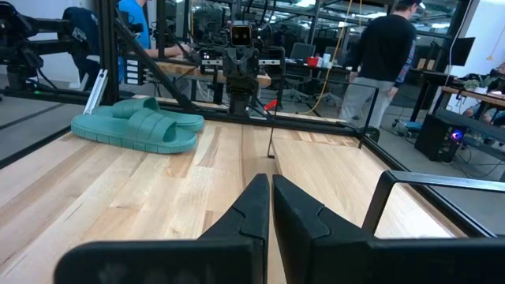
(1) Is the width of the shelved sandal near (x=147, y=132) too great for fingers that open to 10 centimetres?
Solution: No
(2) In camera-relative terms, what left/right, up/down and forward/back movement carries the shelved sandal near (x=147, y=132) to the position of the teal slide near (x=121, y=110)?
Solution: 10.2 centimetres to the left, 5.4 centimetres up, 10.1 centimetres forward
